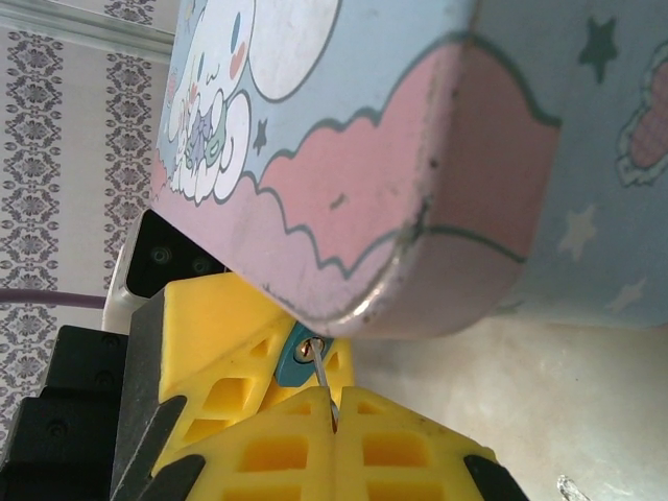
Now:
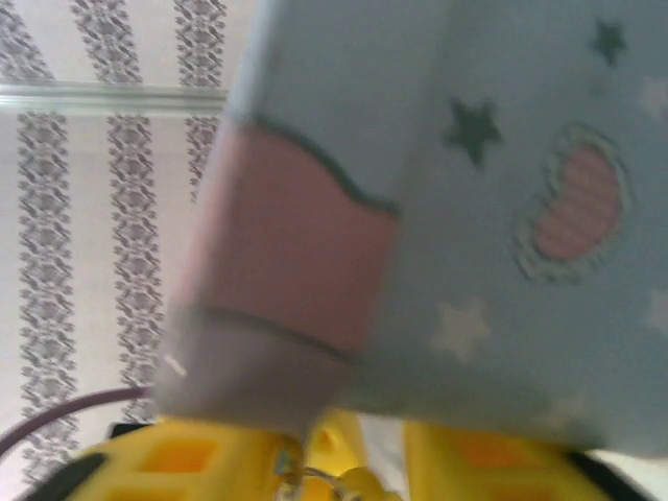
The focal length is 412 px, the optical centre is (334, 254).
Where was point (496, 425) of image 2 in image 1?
on the gripper
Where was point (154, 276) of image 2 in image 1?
[52, 219]
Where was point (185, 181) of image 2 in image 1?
[100, 120]
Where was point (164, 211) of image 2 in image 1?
[71, 149]
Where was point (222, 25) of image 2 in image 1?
out of view
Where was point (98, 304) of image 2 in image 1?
out of view
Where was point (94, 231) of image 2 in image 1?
out of view
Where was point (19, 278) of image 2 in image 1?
out of view
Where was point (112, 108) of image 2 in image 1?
[15, 20]
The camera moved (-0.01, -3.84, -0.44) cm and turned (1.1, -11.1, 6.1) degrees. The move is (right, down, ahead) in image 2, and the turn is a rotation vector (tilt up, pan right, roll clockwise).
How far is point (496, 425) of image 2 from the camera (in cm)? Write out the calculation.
Match in image 1: it moves with the camera, so can't triangulate
Depth ≈ 6.2 cm
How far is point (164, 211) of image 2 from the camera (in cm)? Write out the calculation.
Match in image 1: (71, 149)
Lens distortion: small
Corrected for the turn = (71, 149) rotated by (-1.1, 11.1, -6.1) degrees = (165, 189)
Parallax in y = 189 − 211 = -22 px
Pixels from centre = 189 − 254 = -65 px
Depth = (focal length × move down − pixels from centre × move ahead) ÷ parallax = (412 × (-3.84) − (-65) × (-0.44)) ÷ (-22) = (-1582.08 − 28.6) ÷ (-22) = -1610.68 ÷ (-22) = 73.2 cm
